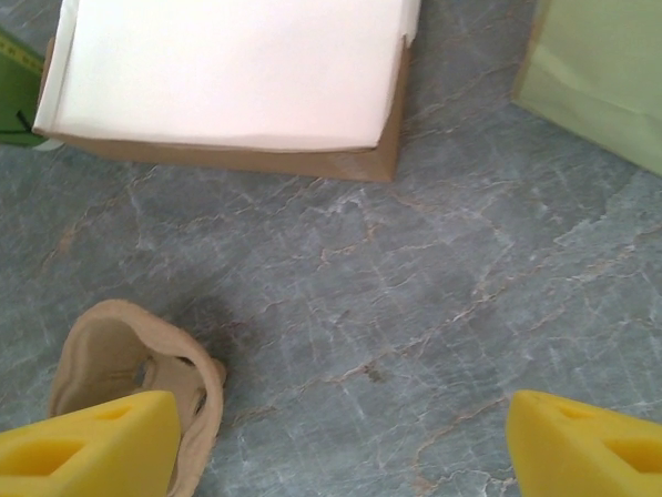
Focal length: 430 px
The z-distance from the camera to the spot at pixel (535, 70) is 19 centimetres.
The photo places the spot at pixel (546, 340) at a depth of 22 centimetres.
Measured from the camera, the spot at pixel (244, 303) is 27 centimetres away.
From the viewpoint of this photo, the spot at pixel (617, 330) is 22 centimetres away.
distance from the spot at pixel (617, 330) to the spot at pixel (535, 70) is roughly 14 centimetres
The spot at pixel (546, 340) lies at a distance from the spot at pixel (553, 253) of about 5 centimetres.
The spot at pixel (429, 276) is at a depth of 24 centimetres.
